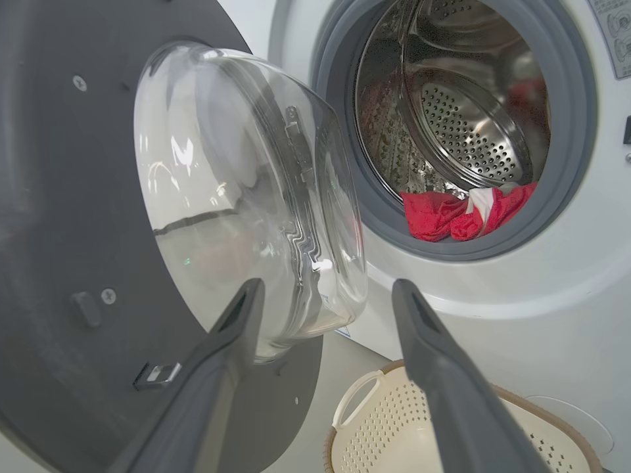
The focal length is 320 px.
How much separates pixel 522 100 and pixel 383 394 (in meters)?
0.518

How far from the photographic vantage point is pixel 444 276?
43.0cm

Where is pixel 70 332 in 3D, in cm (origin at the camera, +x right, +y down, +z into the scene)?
(-9.6, 3.7, 12.3)

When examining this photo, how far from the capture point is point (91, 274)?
13.6 centimetres

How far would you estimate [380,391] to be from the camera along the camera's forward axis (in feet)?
1.537

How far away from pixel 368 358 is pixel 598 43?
607 mm

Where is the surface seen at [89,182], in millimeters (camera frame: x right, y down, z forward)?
(-104, -25, 146)

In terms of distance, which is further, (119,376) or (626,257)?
(626,257)

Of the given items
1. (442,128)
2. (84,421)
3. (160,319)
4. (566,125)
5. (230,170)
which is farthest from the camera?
(442,128)

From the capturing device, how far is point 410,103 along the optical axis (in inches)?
24.89

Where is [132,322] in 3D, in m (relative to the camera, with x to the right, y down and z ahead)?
(-0.086, 0.040, 0.149)

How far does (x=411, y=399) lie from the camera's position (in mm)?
490

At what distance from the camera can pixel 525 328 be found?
356 millimetres

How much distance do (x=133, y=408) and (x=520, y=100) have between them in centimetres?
63.9

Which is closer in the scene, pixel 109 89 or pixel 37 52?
pixel 37 52

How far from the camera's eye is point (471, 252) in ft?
1.237

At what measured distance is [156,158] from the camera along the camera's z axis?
185mm

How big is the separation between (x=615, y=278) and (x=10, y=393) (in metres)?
0.398

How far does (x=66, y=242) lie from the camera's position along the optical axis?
0.130 m

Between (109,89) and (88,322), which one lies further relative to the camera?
(109,89)

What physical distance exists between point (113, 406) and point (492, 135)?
26.19 inches

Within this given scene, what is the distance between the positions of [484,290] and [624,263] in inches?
5.92

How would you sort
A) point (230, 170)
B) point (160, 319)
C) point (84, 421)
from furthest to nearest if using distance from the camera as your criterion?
point (230, 170) → point (160, 319) → point (84, 421)
